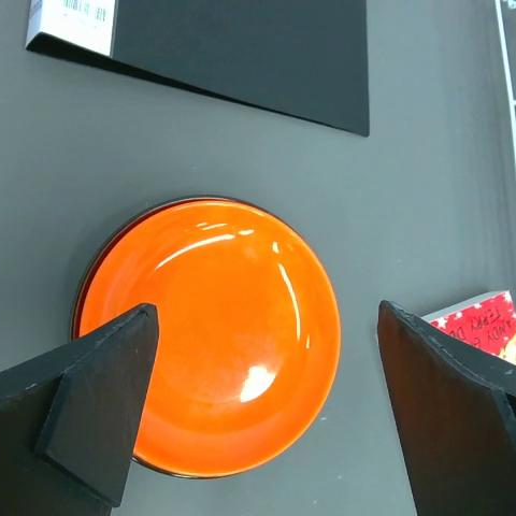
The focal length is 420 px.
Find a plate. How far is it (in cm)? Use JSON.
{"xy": [242, 295], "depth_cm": 25.3}
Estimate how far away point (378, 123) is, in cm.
33.8
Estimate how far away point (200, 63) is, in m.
0.27
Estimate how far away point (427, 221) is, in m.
0.34
